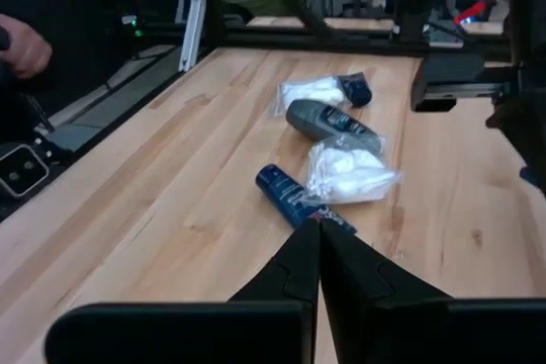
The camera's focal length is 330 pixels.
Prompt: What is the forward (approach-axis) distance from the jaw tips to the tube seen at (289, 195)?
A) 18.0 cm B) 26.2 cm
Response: A

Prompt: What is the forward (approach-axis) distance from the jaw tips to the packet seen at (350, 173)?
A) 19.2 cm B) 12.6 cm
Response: A

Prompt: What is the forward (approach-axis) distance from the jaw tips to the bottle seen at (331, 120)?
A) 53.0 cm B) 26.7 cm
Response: B

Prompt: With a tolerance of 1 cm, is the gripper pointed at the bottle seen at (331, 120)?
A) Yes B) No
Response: B

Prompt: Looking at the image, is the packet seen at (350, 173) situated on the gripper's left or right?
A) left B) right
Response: B

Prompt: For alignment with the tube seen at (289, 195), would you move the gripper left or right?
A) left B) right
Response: A

